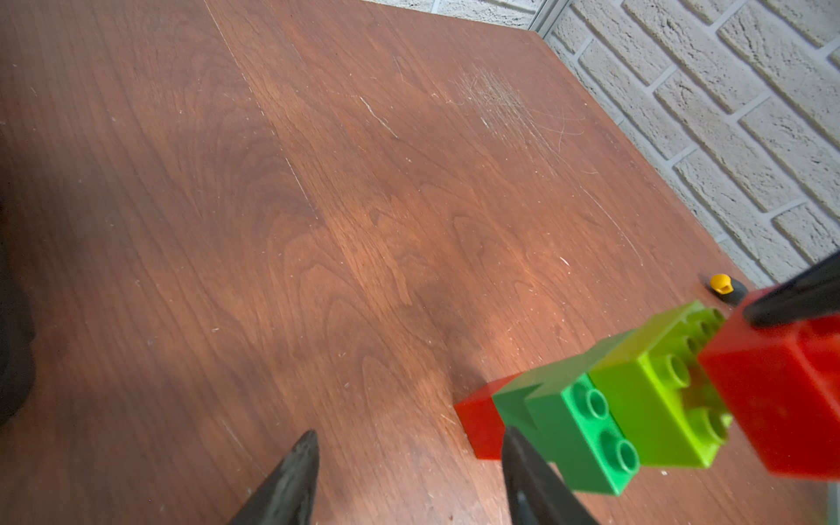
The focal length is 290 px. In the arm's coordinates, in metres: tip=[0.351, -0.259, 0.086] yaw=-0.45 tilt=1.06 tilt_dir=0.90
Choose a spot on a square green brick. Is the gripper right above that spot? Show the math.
Square green brick: at (672, 416)
Where the gripper would land: (362, 447)
Error right in the image ≈ 0.064 m
Error up in the image ≈ 0.004 m
Image right, in the arm's axes = (cos(yaw), sin(yaw)) = (cos(-0.45), sin(-0.45)) = (0.900, -0.435)
Image up, in the arm's axes = (-sin(yaw), cos(yaw)) = (0.435, 0.900)
Move = error right × image right + error up × image up = 0.064 × (0.900, -0.435) + 0.004 × (0.435, 0.900) = (0.059, -0.024) m
Target = tip + move = (0.351, -0.259) + (0.059, -0.024) = (0.410, -0.283) m
Length of the move = √(0.059² + (-0.024)²) = 0.064 m
Lined up (within 0.02 m)? 0.064 ≥ 0.02, so no
